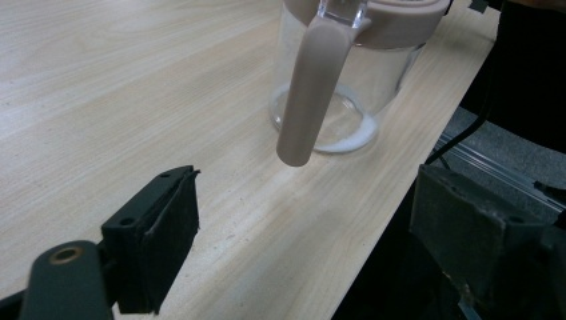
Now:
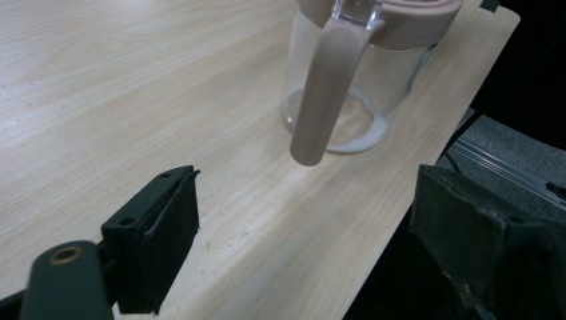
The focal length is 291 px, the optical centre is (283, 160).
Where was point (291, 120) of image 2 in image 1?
[280, 120]
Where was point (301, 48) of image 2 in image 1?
[288, 47]
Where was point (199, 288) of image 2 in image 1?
[183, 292]
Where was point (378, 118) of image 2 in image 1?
[367, 117]
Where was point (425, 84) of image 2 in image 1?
[414, 84]
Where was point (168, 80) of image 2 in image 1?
[154, 79]
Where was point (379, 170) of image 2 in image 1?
[368, 170]
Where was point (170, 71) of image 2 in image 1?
[156, 69]
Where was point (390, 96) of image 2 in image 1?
[378, 96]
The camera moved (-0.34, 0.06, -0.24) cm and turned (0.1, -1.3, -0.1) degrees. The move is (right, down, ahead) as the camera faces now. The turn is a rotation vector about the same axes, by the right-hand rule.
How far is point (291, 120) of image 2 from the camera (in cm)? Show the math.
Match in image 1: (280, 120)
Lens distortion: small
Corrected for the turn = (280, 120) rotated by (-0.1, 1.3, 0.1) degrees = (287, 121)
Shift in x = 287 - 291 = -4 px, too small to triangulate
Depth by eye ≈ 19.1 cm
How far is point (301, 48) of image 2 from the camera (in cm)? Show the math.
Match in image 1: (288, 47)
Lens distortion: small
Corrected for the turn = (288, 47) rotated by (-0.1, 1.3, 0.1) degrees = (295, 48)
Shift in x = 295 - 301 = -6 px, too small to triangulate
Depth by eye ≈ 15.4 cm
